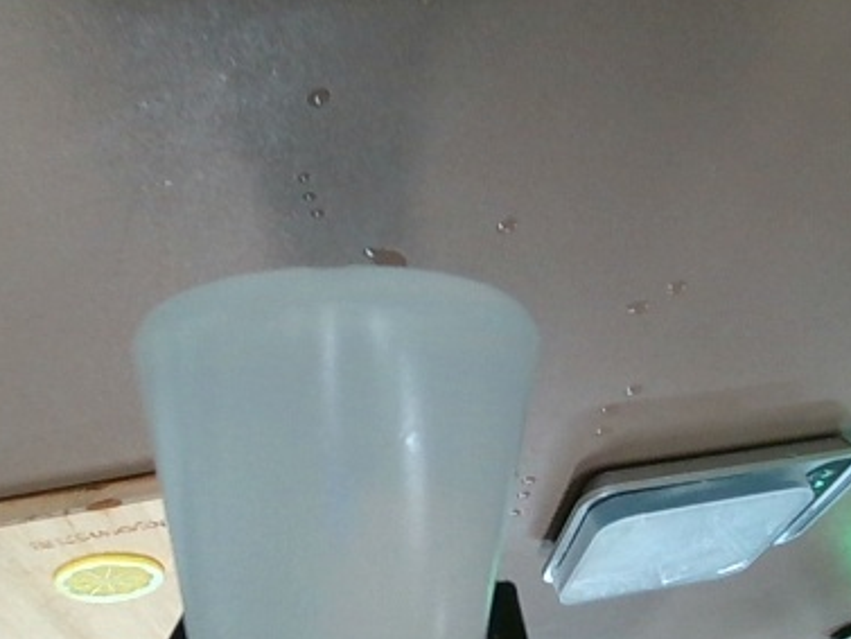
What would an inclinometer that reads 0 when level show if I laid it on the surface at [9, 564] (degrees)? 2
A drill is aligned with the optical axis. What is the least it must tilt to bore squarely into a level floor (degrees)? 55
